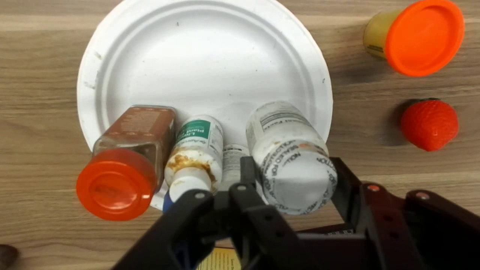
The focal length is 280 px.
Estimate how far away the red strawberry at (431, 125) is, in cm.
23.6
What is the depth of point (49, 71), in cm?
23.6
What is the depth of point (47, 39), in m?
0.226
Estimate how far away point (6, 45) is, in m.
0.226
